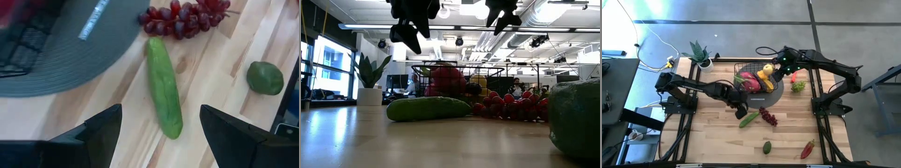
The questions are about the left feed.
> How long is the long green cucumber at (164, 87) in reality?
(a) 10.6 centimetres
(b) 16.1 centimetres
b
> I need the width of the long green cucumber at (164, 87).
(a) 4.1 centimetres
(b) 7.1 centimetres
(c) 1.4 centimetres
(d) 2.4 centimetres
a
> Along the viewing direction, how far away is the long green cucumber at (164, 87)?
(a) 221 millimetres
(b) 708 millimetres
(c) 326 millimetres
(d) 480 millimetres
a
